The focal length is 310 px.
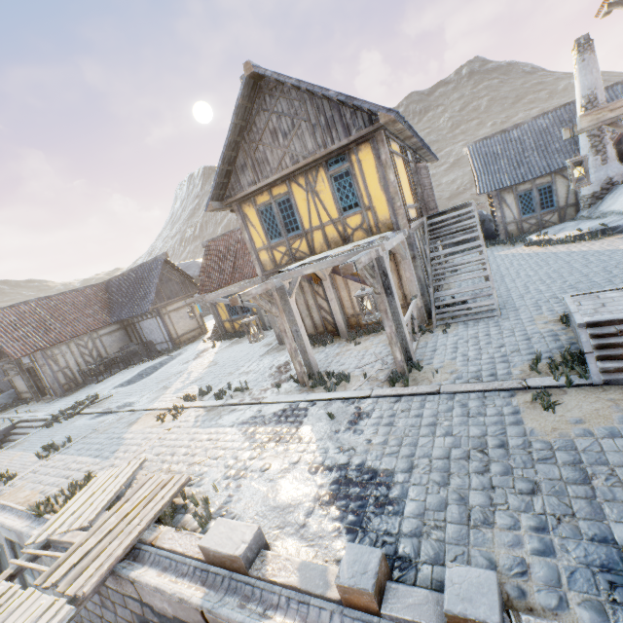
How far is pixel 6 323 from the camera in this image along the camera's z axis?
1811 cm

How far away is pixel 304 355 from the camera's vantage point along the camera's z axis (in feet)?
28.7

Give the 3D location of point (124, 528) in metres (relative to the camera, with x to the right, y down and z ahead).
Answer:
(-2.99, 3.45, 4.97)

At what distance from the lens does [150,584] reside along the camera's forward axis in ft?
13.3

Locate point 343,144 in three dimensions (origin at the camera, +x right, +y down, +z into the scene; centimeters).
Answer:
(93, -492, 917)

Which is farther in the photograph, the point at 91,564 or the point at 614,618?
the point at 91,564

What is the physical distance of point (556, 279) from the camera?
386 inches

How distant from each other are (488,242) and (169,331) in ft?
66.6

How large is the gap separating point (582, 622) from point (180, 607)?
13.7ft

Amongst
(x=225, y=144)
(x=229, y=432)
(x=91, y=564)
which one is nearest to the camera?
(x=91, y=564)

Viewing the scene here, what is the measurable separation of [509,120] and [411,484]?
9726 centimetres

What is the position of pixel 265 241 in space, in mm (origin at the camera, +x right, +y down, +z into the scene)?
(-1744, -2625, 11750)

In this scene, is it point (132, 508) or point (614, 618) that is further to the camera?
point (132, 508)

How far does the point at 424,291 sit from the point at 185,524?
851 cm

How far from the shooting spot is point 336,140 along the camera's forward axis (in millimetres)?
9266

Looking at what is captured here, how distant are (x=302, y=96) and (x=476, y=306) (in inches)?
316

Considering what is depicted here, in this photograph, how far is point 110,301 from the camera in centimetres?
2252

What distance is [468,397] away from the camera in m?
5.66

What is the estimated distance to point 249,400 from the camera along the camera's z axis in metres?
8.62

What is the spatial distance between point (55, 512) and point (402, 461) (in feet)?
23.4

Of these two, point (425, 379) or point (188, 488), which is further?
point (425, 379)

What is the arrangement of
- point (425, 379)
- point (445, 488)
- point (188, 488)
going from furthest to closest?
point (425, 379), point (188, 488), point (445, 488)

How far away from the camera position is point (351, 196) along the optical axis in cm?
985
